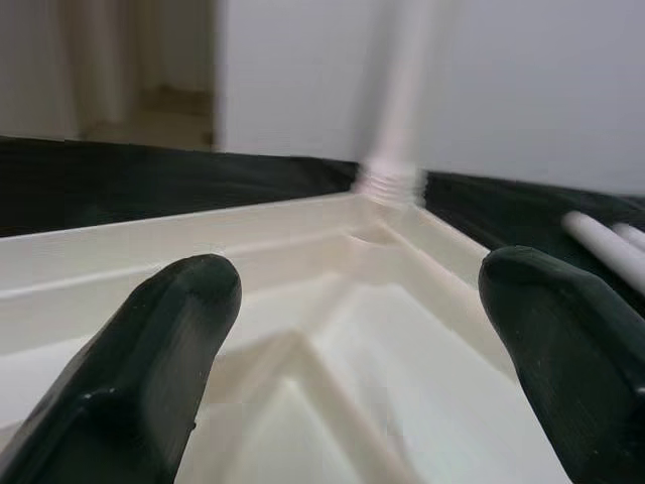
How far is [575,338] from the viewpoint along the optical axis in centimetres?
6.7

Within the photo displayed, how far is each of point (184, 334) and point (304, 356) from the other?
16.9cm

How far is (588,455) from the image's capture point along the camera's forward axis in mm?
65

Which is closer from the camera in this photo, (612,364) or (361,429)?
(612,364)

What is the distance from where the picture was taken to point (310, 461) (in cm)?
17.8

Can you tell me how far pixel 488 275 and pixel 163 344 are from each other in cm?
7.3

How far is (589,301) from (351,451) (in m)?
0.149

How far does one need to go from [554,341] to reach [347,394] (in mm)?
156

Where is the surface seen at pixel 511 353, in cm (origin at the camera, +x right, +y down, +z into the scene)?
(4.1, 2.6, 9.0)

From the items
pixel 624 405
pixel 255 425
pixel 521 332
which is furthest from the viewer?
pixel 255 425

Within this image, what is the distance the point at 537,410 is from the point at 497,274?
29mm

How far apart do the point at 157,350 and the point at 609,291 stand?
0.248ft

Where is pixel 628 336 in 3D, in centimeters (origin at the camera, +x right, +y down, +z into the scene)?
(4.5, 1.5, 6.1)

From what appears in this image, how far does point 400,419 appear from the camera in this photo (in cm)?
20.2

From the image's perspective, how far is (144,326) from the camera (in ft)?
0.209

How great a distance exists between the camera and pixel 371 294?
29.8 centimetres

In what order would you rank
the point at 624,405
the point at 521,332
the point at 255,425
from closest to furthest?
the point at 624,405 → the point at 521,332 → the point at 255,425

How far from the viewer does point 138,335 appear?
62 millimetres

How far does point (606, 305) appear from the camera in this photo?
0.220 feet

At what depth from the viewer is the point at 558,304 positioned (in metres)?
0.071

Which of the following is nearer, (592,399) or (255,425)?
(592,399)

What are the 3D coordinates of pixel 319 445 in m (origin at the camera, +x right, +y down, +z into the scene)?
(-0.004, 0.095, 0.185)

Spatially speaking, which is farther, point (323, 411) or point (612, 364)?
point (323, 411)
